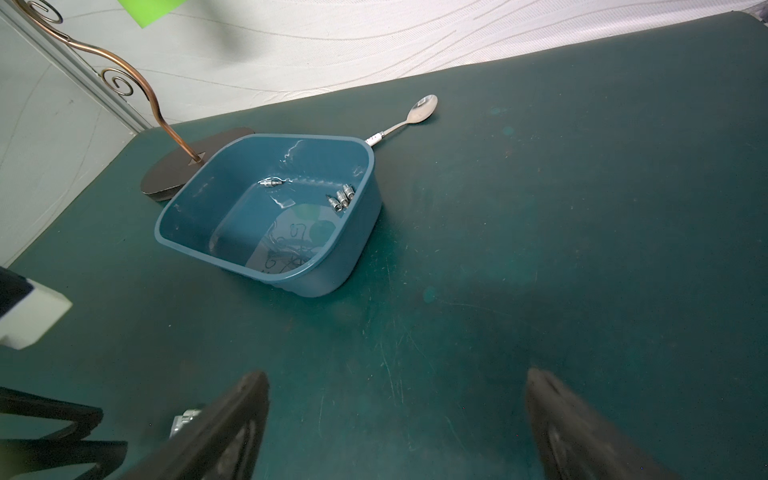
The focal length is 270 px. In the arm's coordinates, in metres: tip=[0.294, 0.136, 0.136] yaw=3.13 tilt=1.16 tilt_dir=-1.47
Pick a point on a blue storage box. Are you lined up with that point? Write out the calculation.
Blue storage box: pixel (273, 234)
Spot straight below the gripper: (433, 430)
Gap right in the picture ~ -0.183 m
Gap up in the picture ~ 0.193 m
Picture right, in the arm's axes = (cos(yaw), sin(yaw)) = (cos(3.13), sin(3.13)) = (-1.000, 0.012)
Picture up, in the arm's axes = (-sin(yaw), cos(yaw)) = (-0.012, -1.000)
Move = gap right * picture right + gap up * picture up = -0.183 * (-1.000, 0.012) + 0.193 * (-0.012, -1.000) = (0.181, -0.195) m
Goal = tip + move = (0.294, 0.136) + (0.181, -0.195) = (0.475, -0.059) m
Length of the move = sqrt(0.181**2 + (-0.195)**2) = 0.266 m
Lined up (within 0.02 m)? 0.266 >= 0.02, so no
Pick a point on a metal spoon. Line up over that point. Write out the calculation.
Metal spoon: pixel (425, 105)
Spot straight below the gripper: (433, 430)
Gap right in the picture ~ 0.025 m (measured parallel to the ground, though from here the point appears left of the landing spot)
Gap up in the picture ~ 0.368 m
Picture right, in the arm's axes = (cos(yaw), sin(yaw)) = (cos(3.13), sin(3.13)) = (-1.000, 0.012)
Picture up, in the arm's axes = (-sin(yaw), cos(yaw)) = (-0.012, -1.000)
Move = gap right * picture right + gap up * picture up = 0.025 * (-1.000, 0.012) + 0.368 * (-0.012, -1.000) = (-0.029, -0.368) m
Goal = tip + move = (0.294, 0.136) + (-0.029, -0.368) = (0.265, -0.232) m
Length of the move = sqrt((-0.029)**2 + (-0.368)**2) = 0.369 m
Lined up to begin with (within 0.02 m)? 0.369 >= 0.02, so no
